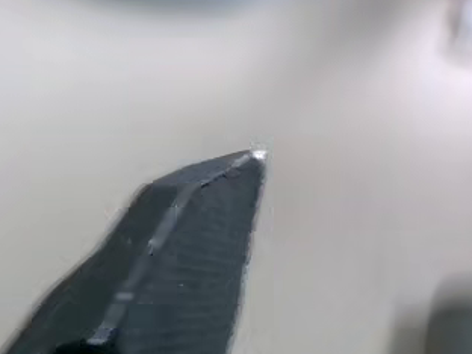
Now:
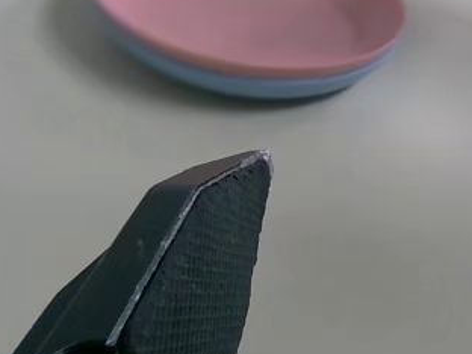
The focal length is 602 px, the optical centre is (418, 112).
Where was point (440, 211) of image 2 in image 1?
[339, 128]
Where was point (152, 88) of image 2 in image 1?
out of view
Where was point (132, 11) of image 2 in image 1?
out of view
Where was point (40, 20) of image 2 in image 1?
out of view
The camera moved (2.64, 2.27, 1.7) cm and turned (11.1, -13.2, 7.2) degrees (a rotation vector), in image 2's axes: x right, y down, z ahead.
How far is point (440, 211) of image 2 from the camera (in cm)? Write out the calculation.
Match in image 1: (339, 128)
Lens distortion: small
With the camera's turn undone = (339, 128) rotated by (-11.1, 13.2, -7.2) degrees = (488, 248)
Disparity in x = 488 − 440 = 48 px
Pixels from centre = 488 − 418 = 70 px
Depth = (focal length × move right − pixels from centre × move ahead) ÷ disparity = (602 × 2.64 − 70 × 1.7) ÷ 48 = (1589.28 − 119) ÷ 48 = 1470.28 ÷ 48 = 30.6 cm
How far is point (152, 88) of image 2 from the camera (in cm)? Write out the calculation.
Match in image 1: out of view, so can't triangulate
Estimated depth ≈ 31.9 cm
